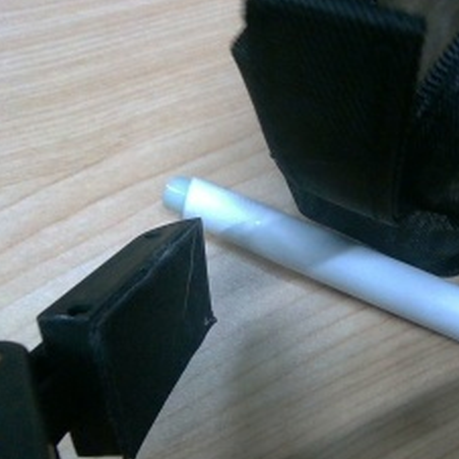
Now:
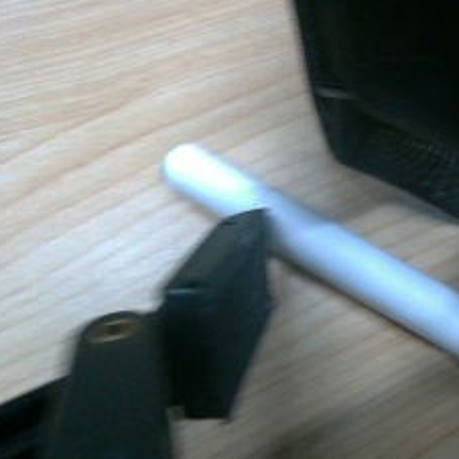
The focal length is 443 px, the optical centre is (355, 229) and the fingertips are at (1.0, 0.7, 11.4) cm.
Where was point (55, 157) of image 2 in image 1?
[38, 210]
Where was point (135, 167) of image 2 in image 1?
[114, 219]
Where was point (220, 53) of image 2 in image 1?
[196, 109]
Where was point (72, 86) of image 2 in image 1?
[56, 142]
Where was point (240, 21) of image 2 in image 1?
[215, 77]
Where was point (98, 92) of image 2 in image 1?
[80, 148]
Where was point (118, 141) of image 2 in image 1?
[99, 194]
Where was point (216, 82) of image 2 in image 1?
[192, 136]
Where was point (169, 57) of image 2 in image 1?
[148, 113]
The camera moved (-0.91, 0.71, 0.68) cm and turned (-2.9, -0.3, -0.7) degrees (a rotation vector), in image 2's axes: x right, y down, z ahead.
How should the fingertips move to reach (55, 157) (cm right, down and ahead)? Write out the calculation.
In image 1: (38, 210)
Lens distortion: small
Corrected for the turn = (38, 210) rotated by (2.9, 0.3, 0.7) degrees = (41, 184)
Shift in y = 184 - 157 = 27 px
Pixels from centre = 184 - 229 = -45 px
Depth = (focal length * move down - pixels from centre * move ahead) / shift = (443 * 0.71 - (-45) * 0.68) / 27 = (314.53 - (-30.6)) / 27 = 345.13 / 27 = 12.8 cm
Right of the camera = (x - centre x) * depth / focal length = (55 - 355) * 12.8 / 443 = -8.7 cm
Down from the camera = (y - centre y) * depth / focal length = (157 - 229) * 12.8 / 443 = -2.1 cm
Offset = (right, down, depth) - fingertips = (-8.7, -2.1, 12.8) - (1.0, 0.7, 11.4) = (-9.7, -2.8, 1.4) cm
Would closing now pinch that exact spot? no
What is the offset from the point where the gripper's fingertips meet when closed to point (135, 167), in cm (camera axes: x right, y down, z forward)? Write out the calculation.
In image 1: (114, 219)
Lens distortion: small
Corrected for the turn = (114, 219) rotated by (2.9, 0.3, 0.7) degrees = (117, 194)
Shift in y = 194 - 167 = 27 px
Pixels from centre = 194 - 229 = -35 px
Depth = (focal length * move down - pixels from centre * move ahead) / shift = (443 * 0.71 - (-35) * 0.68) / 27 = (314.53 - (-23.8)) / 27 = 338.33 / 27 = 12.5 cm
Right of the camera = (x - centre x) * depth / focal length = (135 - 355) * 12.5 / 443 = -6.2 cm
Down from the camera = (y - centre y) * depth / focal length = (167 - 229) * 12.5 / 443 = -1.7 cm
Offset = (right, down, depth) - fingertips = (-6.2, -1.7, 12.5) - (1.0, 0.7, 11.4) = (-7.2, -2.4, 1.1) cm
Would closing now pinch that exact spot? no
